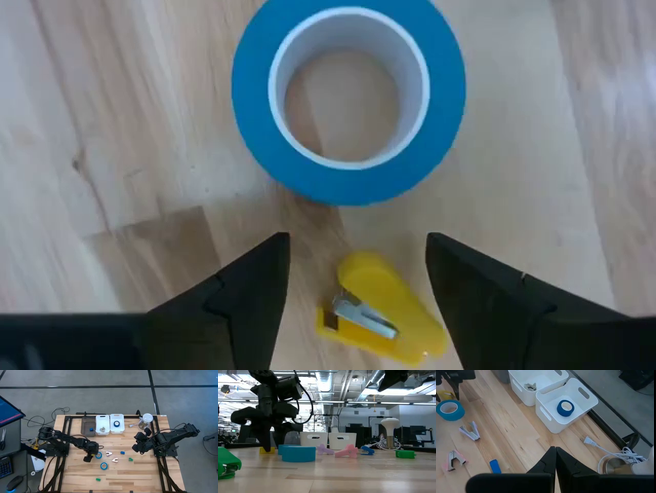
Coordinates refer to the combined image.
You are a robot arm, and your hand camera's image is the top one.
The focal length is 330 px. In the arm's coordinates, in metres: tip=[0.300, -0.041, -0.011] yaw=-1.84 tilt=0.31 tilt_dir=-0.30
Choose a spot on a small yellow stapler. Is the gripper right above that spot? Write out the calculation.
Small yellow stapler: at (379, 313)
Spot straight below the gripper: (360, 246)
Gap right in the image ≈ 0.005 m
Gap up in the image ≈ -0.019 m
Image right, in the arm's axes = (cos(yaw), sin(yaw)) = (cos(-1.84), sin(-1.84)) = (-0.266, -0.964)
Image up, in the arm's axes = (-sin(yaw), cos(yaw)) = (0.964, -0.266)
Move = gap right · image right + gap up · image up = 0.005 · (-0.266, -0.964) + (-0.019) · (0.964, -0.266) = (-0.020, 0.000) m
Target = tip + move = (0.300, -0.041) + (-0.020, 0.000) = (0.280, -0.041) m
Distance to move = √((-0.020)² + 0.000²) = 0.02000 m
Lined up (within 0.02 m)? 0.02000 ≥ 0.02, so no
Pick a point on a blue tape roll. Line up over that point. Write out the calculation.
Blue tape roll: at (349, 98)
Spot straight below the gripper: (360, 246)
Gap right in the image ≈ -0.004 m
Gap up in the image ≈ 0.048 m
Image right, in the arm's axes = (cos(yaw), sin(yaw)) = (cos(-1.84), sin(-1.84)) = (-0.266, -0.964)
Image up, in the arm's axes = (-sin(yaw), cos(yaw)) = (0.964, -0.266)
Move = gap right · image right + gap up · image up = -0.004 · (-0.266, -0.964) + 0.048 · (0.964, -0.266) = (0.047, -0.009) m
Target = tip + move = (0.300, -0.041) + (0.047, -0.009) = (0.347, -0.050) m
Distance to move = √(0.047² + (-0.009)²) = 0.048 m
Lined up before the move (within 0.02 m)? 0.048 ≥ 0.02, so no
